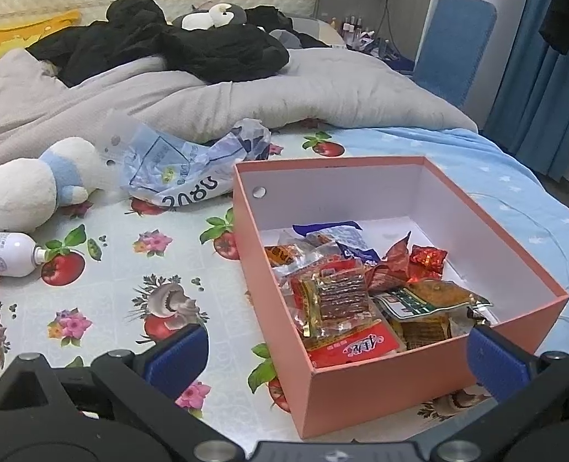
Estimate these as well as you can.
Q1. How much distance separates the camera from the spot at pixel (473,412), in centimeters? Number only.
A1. 38.0

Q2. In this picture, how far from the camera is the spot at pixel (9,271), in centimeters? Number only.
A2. 46.5

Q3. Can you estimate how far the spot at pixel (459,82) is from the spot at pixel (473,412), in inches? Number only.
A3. 66.0

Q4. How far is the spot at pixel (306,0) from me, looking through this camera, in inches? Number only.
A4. 75.4

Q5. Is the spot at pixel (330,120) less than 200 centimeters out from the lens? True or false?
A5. True.

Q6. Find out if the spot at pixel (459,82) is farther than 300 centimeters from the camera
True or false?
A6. False.

